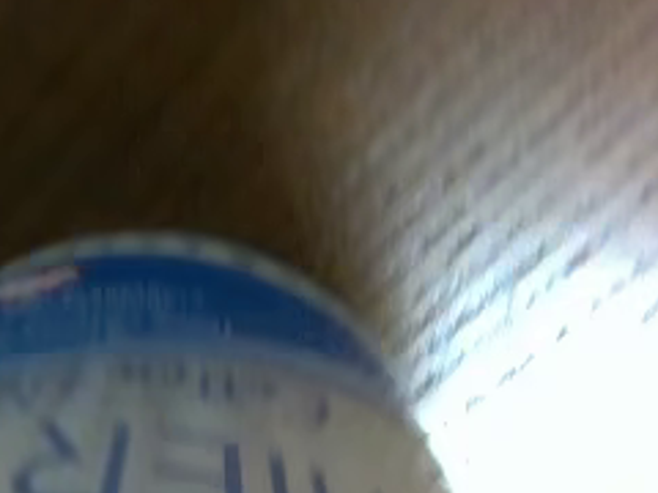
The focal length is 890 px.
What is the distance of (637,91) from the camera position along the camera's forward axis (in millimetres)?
114

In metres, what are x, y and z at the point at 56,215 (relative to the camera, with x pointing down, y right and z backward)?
(-0.004, -0.034, -0.109)

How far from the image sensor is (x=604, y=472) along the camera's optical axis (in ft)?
0.424

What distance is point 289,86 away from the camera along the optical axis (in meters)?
0.109

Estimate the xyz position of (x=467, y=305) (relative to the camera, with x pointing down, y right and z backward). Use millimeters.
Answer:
(8, 17, -120)

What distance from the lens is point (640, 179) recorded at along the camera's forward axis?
11.7 centimetres

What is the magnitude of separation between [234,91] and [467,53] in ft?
0.087

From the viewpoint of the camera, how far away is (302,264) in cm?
11.5

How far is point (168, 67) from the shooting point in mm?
106

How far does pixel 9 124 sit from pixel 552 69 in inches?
2.51

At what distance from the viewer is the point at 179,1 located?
104mm

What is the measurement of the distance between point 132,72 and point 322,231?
0.030 metres

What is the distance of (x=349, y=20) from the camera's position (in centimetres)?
10.7

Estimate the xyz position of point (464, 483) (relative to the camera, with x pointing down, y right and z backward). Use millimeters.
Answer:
(33, 18, -128)

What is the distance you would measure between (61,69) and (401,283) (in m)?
0.050

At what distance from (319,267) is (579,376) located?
37 mm

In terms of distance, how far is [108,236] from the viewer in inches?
4.37
